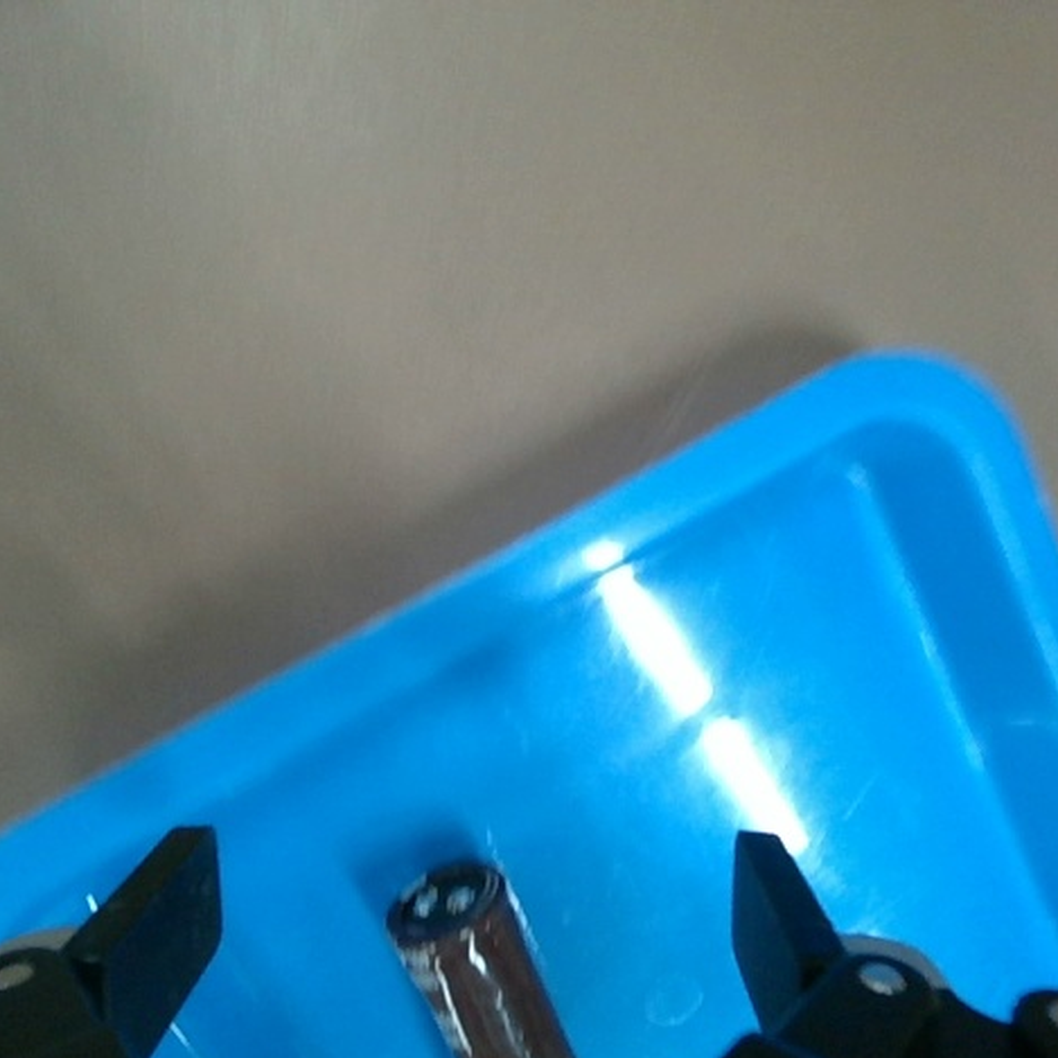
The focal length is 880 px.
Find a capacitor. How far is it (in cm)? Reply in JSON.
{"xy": [474, 966], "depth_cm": 19.0}
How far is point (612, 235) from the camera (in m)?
0.202
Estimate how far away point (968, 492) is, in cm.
20.0
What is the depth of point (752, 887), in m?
0.138
